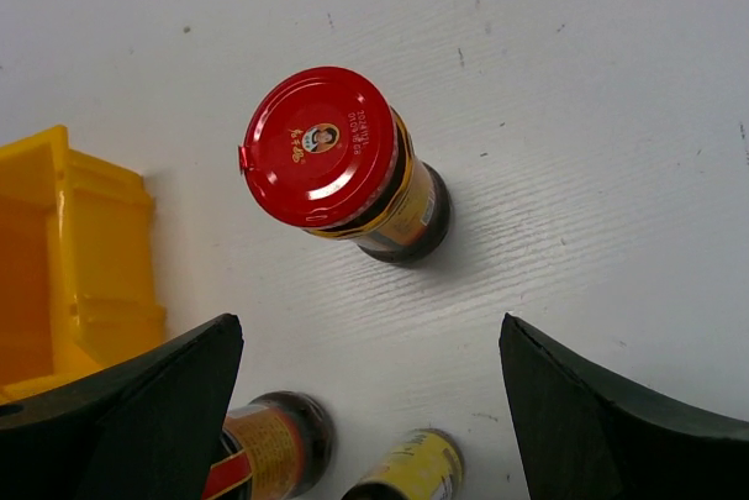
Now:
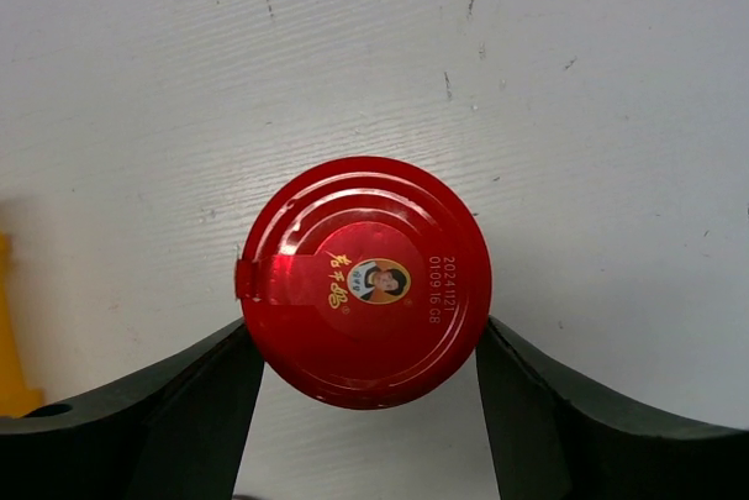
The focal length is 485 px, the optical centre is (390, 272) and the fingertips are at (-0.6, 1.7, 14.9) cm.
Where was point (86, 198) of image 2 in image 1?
[204, 168]
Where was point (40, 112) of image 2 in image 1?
[180, 112]
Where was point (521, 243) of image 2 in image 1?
[526, 174]
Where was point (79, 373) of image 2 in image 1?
[190, 295]
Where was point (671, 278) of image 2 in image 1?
[667, 194]
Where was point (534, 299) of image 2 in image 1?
[540, 220]
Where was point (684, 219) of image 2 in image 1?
[675, 141]
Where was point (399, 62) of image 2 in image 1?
[423, 46]
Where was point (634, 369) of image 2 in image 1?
[637, 280]
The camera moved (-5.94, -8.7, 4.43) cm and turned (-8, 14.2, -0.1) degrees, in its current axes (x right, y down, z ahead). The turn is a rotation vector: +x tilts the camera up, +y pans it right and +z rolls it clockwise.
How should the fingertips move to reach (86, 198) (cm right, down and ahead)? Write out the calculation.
In image 1: (204, 168)
Lens distortion: small
Corrected for the turn = (204, 168) rotated by (8, -14.2, 0.1) degrees = (35, 72)
Shift in y = 72 − 198 = -126 px
Pixels from centre = 72 − 272 = -200 px
Depth = (focal length × move down − pixels from centre × move ahead) / shift = (485 × (-8.7) − (-200) × 4.43) / (-126) = (-4219.5 − (-886)) / (-126) = -3333.5 / (-126) = 26.5 cm
Right of the camera ≈ -16.8 cm
Down from the camera ≈ -4.1 cm
Offset = (right, down, depth) − fingertips = (-16.8, -4.1, 26.5) − (-0.6, 1.7, 14.9) = (-16.2, -5.8, 11.6) cm
Between the fingers? no
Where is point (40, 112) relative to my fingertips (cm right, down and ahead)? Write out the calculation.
In image 1: (180, 112)
Lens distortion: small
Corrected for the turn = (180, 112) rotated by (8, -14.2, 0.1) degrees = (-5, -3)
Shift in y = -3 − 112 = -115 px
Pixels from centre = -3 − 272 = -275 px
Depth = (focal length × move down − pixels from centre × move ahead) / shift = (485 × (-8.7) − (-275) × 4.43) / (-115) = (-4219.5 − (-1218.25)) / (-115) = -3001.25 / (-115) = 26.1 cm
Right of the camera ≈ -19.1 cm
Down from the camera ≈ -8.7 cm
Offset = (right, down, depth) − fingertips = (-19.1, -8.7, 26.1) − (-0.6, 1.7, 14.9) = (-18.5, -10.4, 11.2) cm
Between the fingers? no
